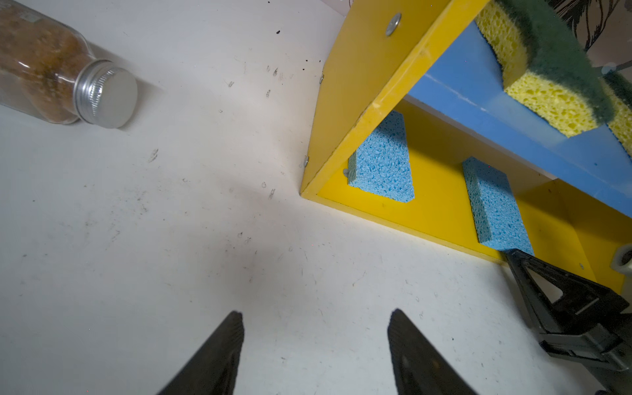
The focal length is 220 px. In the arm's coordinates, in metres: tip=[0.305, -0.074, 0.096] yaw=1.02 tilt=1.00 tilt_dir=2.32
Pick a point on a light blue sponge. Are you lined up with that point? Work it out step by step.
Light blue sponge: at (501, 231)
Spot straight below the gripper: (266, 319)
Gap right in the picture ~ 0.279 m
Gap up in the picture ~ 0.088 m
Picture right, in the arm's axes = (cos(yaw), sin(yaw)) = (cos(1.02), sin(1.02)) = (0.523, 0.852)
Picture up, in the arm's axes = (-sin(yaw), cos(yaw)) = (-0.852, 0.523)
Move = gap right * picture right + gap up * picture up = 0.279 * (0.523, 0.852) + 0.088 * (-0.852, 0.523) = (0.071, 0.284) m
Target = tip + move = (0.305, -0.074) + (0.071, 0.284) = (0.376, 0.210) m
Distance to move = sqrt(0.071**2 + 0.284**2) = 0.293 m
Lined up (within 0.02 m)? 0.293 >= 0.02, so no
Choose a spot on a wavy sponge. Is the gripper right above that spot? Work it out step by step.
Wavy sponge: at (549, 78)
Spot straight below the gripper: (266, 319)
Gap right in the picture ~ 0.111 m
Gap up in the picture ~ 0.109 m
Picture right, in the arm's axes = (cos(yaw), sin(yaw)) = (cos(1.02), sin(1.02)) = (0.523, 0.852)
Picture up, in the arm's axes = (-sin(yaw), cos(yaw)) = (-0.852, 0.523)
Move = gap right * picture right + gap up * picture up = 0.111 * (0.523, 0.852) + 0.109 * (-0.852, 0.523) = (-0.035, 0.152) m
Target = tip + move = (0.305, -0.074) + (-0.035, 0.152) = (0.270, 0.078) m
Distance to move = sqrt((-0.035)**2 + 0.152**2) = 0.156 m
Lined up (within 0.02 m)? 0.156 >= 0.02, so no
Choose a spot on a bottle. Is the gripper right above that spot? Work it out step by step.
Bottle: at (60, 85)
Spot straight below the gripper: (266, 319)
Gap right in the picture ~ -0.149 m
Gap up in the picture ~ 0.122 m
Picture right, in the arm's axes = (cos(yaw), sin(yaw)) = (cos(1.02), sin(1.02)) = (0.523, 0.852)
Picture up, in the arm's axes = (-sin(yaw), cos(yaw)) = (-0.852, 0.523)
Move = gap right * picture right + gap up * picture up = -0.149 * (0.523, 0.852) + 0.122 * (-0.852, 0.523) = (-0.182, -0.063) m
Target = tip + move = (0.305, -0.074) + (-0.182, -0.063) = (0.123, -0.137) m
Distance to move = sqrt((-0.182)**2 + (-0.063)**2) = 0.193 m
Lined up (within 0.02 m)? 0.193 >= 0.02, so no
